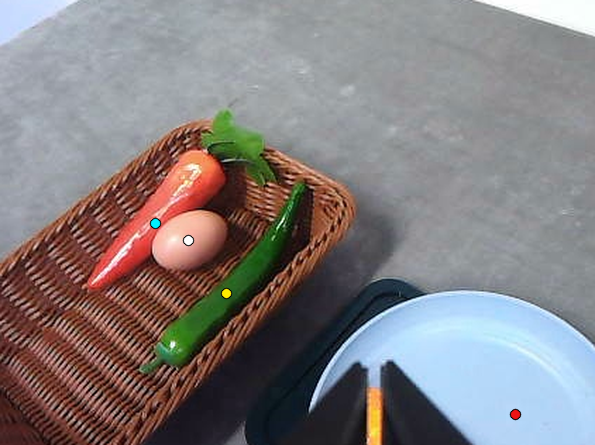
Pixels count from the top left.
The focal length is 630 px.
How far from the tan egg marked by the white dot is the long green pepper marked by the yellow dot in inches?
2.4
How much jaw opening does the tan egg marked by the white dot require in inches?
2.2
